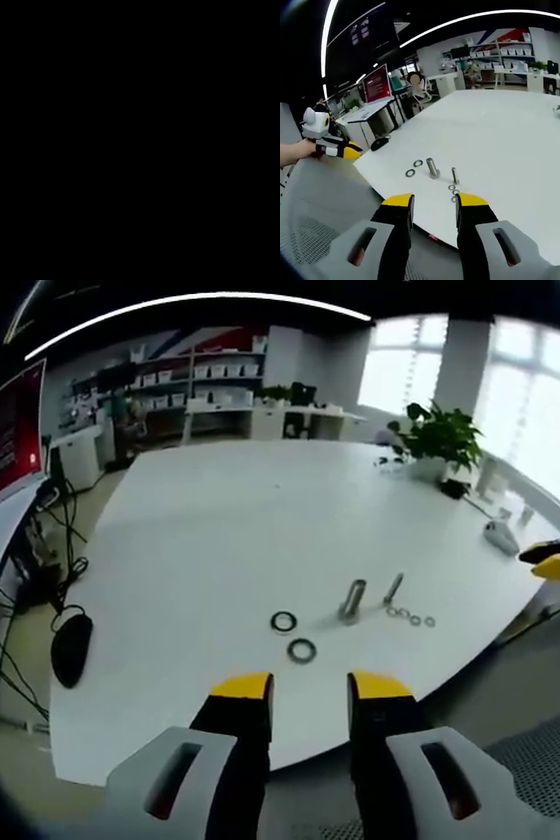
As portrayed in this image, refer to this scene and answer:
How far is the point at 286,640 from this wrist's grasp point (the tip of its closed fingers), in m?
0.186

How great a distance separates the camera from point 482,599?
1.191ft

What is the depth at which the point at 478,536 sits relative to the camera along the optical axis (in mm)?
568

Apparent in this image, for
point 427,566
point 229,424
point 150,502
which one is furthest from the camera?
point 229,424

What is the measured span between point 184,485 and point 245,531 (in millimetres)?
303

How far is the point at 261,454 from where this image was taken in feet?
2.935

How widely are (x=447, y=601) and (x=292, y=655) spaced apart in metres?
0.293

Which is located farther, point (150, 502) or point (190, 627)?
point (150, 502)

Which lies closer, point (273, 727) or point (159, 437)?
point (273, 727)

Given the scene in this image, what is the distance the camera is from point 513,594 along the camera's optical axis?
378 mm

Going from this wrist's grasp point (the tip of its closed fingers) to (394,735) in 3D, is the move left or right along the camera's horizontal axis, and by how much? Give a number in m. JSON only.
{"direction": "right", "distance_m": 0.022}

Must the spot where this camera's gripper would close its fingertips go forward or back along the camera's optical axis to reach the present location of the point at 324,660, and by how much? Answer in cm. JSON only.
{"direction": "forward", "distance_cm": 15.9}

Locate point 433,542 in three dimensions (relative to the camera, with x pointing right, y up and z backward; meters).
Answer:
(0.359, 0.042, -0.503)

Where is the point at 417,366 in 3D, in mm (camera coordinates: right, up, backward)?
(1742, 2625, -2158)

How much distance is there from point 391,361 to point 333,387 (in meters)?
1.633

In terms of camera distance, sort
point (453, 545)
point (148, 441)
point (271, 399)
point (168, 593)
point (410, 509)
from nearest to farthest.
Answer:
point (168, 593) → point (453, 545) → point (410, 509) → point (271, 399) → point (148, 441)

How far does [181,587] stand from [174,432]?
517.8 centimetres

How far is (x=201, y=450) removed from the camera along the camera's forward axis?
925 mm

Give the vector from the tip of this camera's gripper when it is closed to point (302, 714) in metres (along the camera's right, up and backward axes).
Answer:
(0.010, -0.113, -0.106)

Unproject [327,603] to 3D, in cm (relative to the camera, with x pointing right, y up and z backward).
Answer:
(6.8, -6.4, -35.2)

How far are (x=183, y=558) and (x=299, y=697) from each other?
29.7cm

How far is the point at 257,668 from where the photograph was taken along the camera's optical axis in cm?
27.1

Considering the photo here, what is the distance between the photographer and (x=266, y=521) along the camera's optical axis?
0.517 metres

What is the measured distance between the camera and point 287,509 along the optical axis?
56.1 cm

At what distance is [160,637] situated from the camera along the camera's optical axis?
0.953 feet

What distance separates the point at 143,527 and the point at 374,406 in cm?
403.0

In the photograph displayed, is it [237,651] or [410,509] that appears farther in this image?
[410,509]
